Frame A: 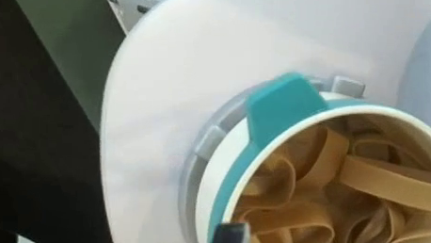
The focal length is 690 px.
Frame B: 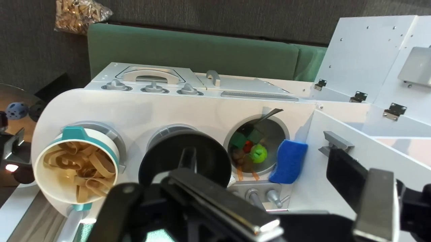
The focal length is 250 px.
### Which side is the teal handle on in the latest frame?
Left

